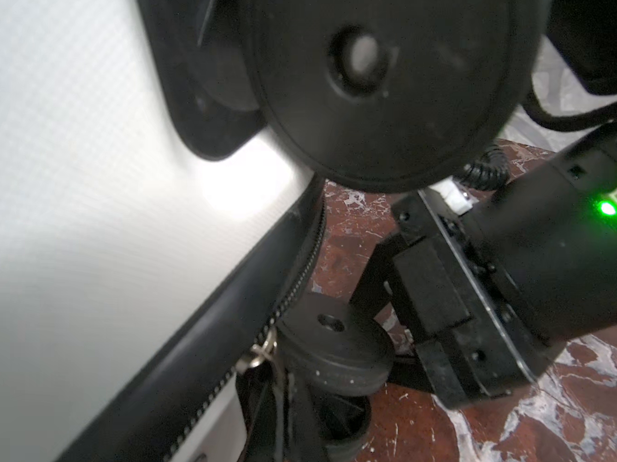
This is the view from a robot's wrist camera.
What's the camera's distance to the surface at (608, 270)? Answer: 0.097 metres.
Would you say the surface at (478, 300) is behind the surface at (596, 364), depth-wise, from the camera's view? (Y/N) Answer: N
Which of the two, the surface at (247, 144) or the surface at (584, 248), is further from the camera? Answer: the surface at (584, 248)
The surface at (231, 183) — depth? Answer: Approximately 0.076 metres.
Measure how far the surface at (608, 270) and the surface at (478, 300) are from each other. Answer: 0.038 metres
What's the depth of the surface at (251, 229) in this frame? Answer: 0.087 metres.
